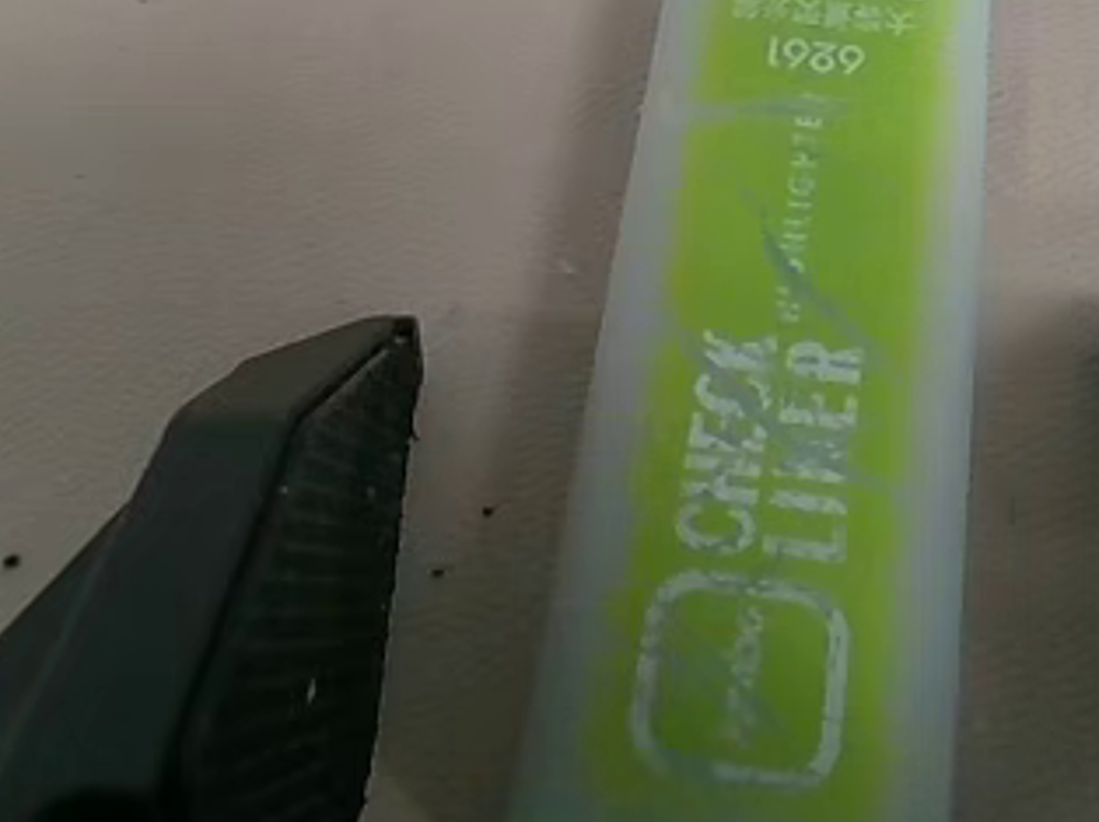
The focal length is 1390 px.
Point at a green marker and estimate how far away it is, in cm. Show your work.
Position in the image: (785, 526)
Edges: (577, 479), (965, 496)
Size in the image = √((965 − 577)² + (496 − 479)²) = 388 px
True size ≈ 2.4 cm
Distance = focal length × true size ÷ size in the image = 1390 × 2.4 ÷ 388 = 8.6 cm
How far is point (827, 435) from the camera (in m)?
0.086
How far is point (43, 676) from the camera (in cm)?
6.1
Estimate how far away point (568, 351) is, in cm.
10.4
